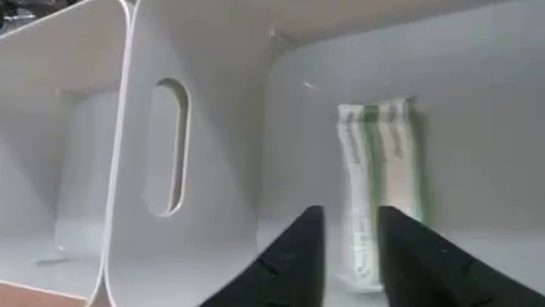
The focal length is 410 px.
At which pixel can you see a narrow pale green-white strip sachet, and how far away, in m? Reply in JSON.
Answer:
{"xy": [379, 181], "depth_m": 0.176}

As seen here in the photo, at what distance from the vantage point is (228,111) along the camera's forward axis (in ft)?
0.666

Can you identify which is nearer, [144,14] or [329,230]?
[144,14]

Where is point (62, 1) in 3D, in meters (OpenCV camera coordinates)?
(-0.970, -0.707, 1.995)

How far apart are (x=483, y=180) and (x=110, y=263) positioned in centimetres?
14.3

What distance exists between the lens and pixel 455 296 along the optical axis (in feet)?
0.190

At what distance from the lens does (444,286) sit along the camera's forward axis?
0.061 meters

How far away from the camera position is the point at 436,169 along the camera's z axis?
0.163 meters

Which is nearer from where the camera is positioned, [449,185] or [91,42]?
[449,185]

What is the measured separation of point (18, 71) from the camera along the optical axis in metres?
0.265

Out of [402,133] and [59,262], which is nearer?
[402,133]

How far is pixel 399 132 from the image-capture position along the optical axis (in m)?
0.174

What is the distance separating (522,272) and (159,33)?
16.9 cm

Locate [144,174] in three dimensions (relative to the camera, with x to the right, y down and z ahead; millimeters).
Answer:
(-49, 8, 165)

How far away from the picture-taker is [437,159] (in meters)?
0.163

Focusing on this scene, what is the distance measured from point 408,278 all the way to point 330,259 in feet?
0.368

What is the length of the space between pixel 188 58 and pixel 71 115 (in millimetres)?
179

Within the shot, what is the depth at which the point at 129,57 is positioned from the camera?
0.165 meters
